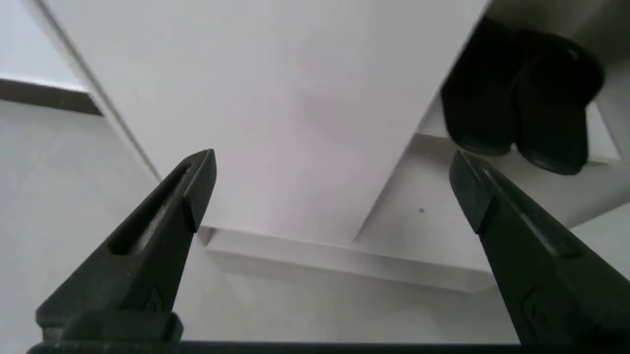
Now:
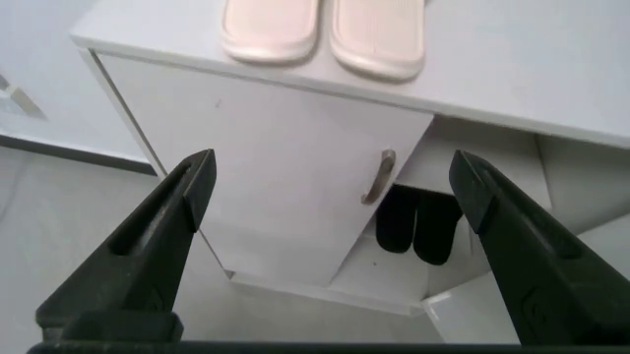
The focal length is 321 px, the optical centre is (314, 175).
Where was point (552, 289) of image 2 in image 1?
on the gripper
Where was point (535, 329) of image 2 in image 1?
on the gripper
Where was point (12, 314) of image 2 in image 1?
out of view
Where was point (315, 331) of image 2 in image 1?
[330, 319]
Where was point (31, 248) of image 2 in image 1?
out of view
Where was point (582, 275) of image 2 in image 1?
on the gripper
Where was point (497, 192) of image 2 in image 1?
on the gripper
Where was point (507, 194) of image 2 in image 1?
on the gripper
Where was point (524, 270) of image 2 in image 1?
on the gripper
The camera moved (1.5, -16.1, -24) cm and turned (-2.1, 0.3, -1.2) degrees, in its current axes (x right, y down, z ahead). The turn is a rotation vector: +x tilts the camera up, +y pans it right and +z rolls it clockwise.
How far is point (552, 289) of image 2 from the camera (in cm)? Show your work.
In image 1: it moves with the camera, so can't triangulate
Depth by eye ≈ 7.4 cm
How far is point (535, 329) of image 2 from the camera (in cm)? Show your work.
In image 1: it moves with the camera, so can't triangulate
Depth by eye ≈ 8.0 cm
